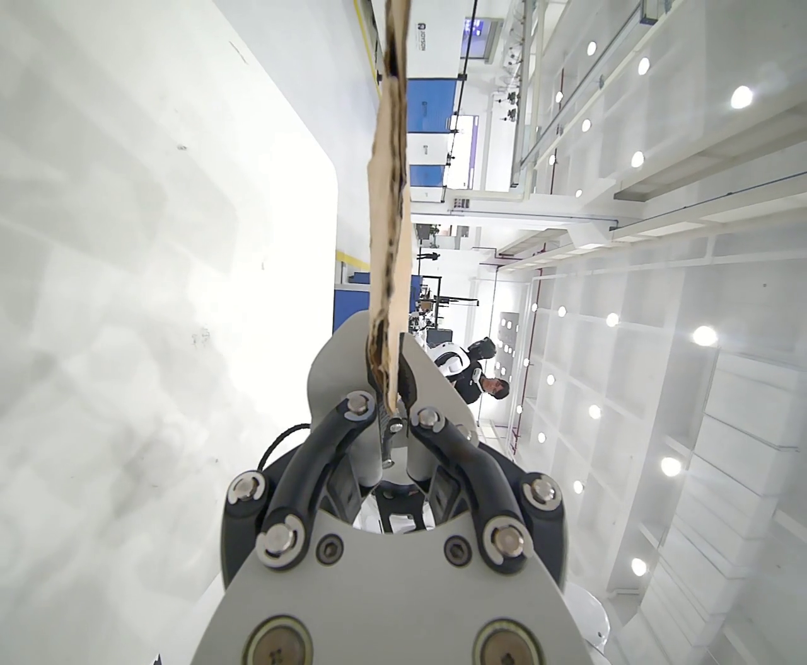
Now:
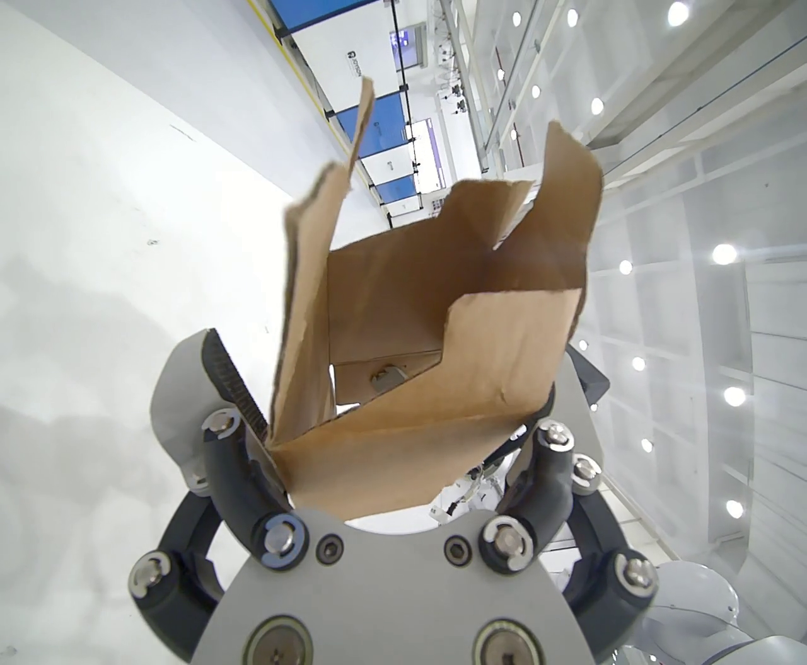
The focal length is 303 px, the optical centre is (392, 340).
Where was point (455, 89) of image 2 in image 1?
[511, 96]
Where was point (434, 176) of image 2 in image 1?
[464, 174]
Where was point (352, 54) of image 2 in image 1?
[422, 26]
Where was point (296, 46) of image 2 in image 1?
[369, 2]
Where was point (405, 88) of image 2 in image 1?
[463, 77]
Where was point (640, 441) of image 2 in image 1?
[573, 482]
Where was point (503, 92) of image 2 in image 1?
[555, 115]
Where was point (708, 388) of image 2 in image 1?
[649, 452]
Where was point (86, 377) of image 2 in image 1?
[91, 252]
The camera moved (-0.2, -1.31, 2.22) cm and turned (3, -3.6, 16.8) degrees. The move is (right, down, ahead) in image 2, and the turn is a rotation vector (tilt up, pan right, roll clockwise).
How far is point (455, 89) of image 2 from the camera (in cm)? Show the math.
Match in image 1: (511, 96)
Lens distortion: too large to triangulate
Depth by eye ≈ 569.2 cm
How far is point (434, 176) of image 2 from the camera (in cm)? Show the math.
Match in image 1: (464, 174)
Lens distortion: small
Corrected for the turn = (464, 174) rotated by (-3, 3.6, -16.8) degrees = (433, 176)
Parallax in x = 433 - 434 = -1 px, too small to triangulate
Depth by eye ≈ 607.5 cm
